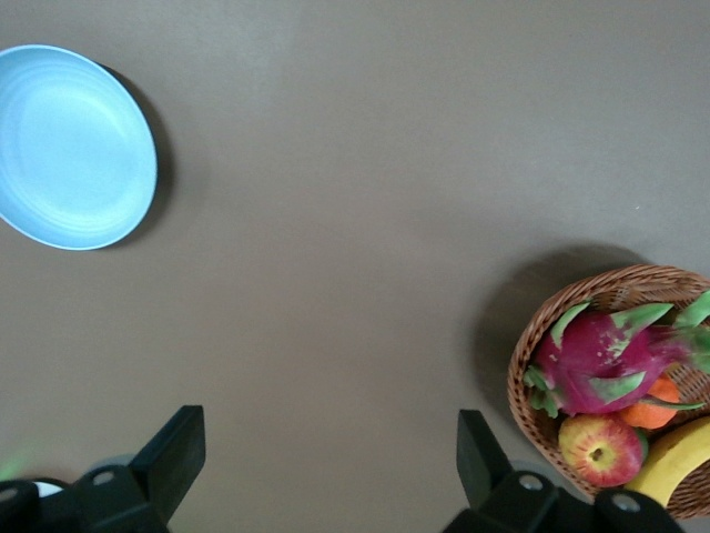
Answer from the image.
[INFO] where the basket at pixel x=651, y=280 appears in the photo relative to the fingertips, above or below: above
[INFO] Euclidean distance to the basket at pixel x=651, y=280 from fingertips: 38 cm
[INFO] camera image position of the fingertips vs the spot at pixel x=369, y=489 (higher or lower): higher
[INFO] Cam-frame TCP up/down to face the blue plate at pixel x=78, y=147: up
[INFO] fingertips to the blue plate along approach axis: 30 cm
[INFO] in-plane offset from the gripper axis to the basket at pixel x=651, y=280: right 29 cm, up 3 cm
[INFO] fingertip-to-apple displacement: right 24 cm, down 13 cm, forward 24 cm
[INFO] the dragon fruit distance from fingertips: 32 cm
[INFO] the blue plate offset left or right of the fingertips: left 28 cm
